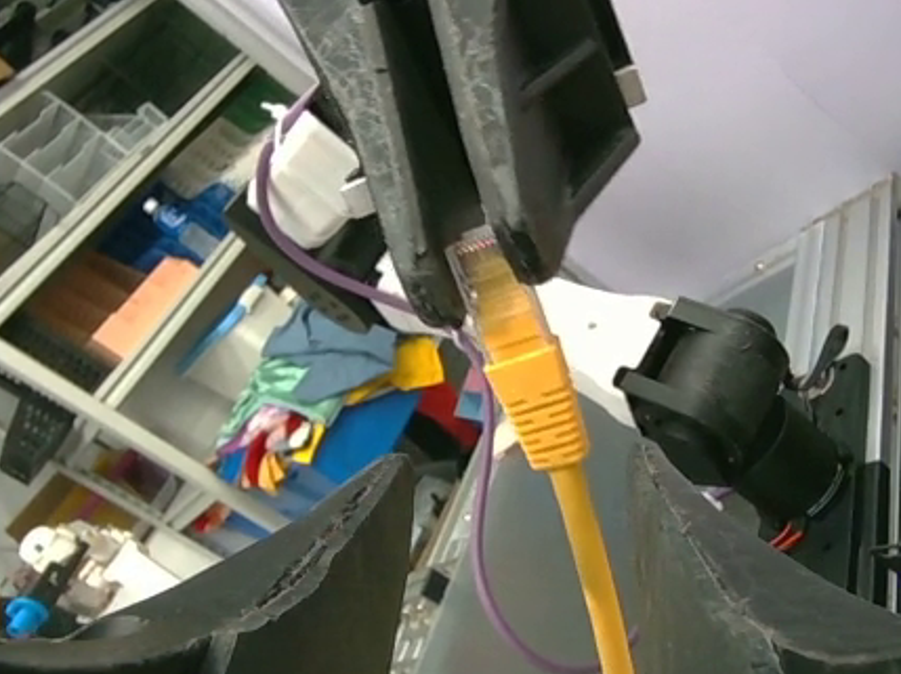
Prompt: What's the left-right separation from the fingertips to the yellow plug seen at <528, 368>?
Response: Right by 0.2 cm

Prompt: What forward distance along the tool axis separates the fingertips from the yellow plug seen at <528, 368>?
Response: 0.8 cm

